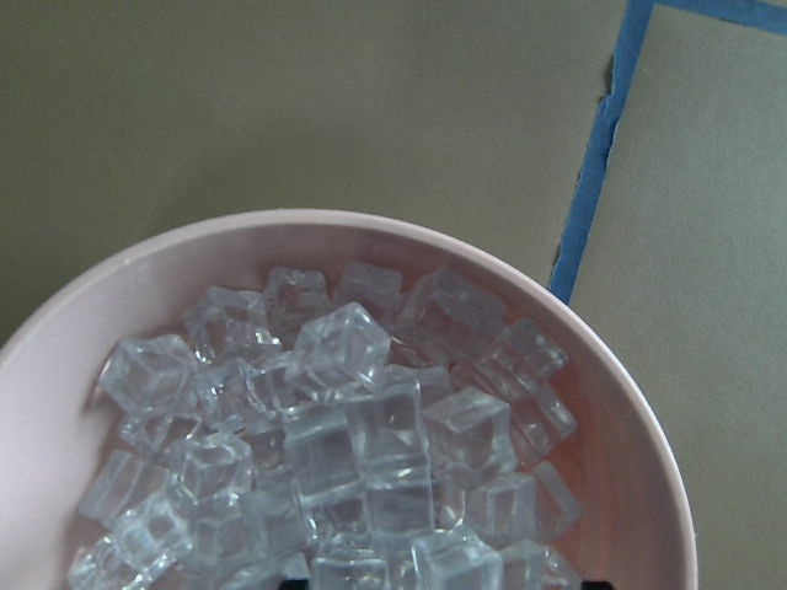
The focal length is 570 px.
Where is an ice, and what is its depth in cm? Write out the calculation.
Position in the image: (471, 449)
Endpoints: (462, 390), (479, 483)
Span in the image = √((479 - 462)² + (483 - 390)²) = 95 px
True span ≈ 3.0 cm
Distance = focal length · true span / span in the image = 570 · 3.0 / 95 = 18.0 cm
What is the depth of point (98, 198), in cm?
23.8
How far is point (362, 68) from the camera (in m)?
0.230
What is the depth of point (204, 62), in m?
0.232
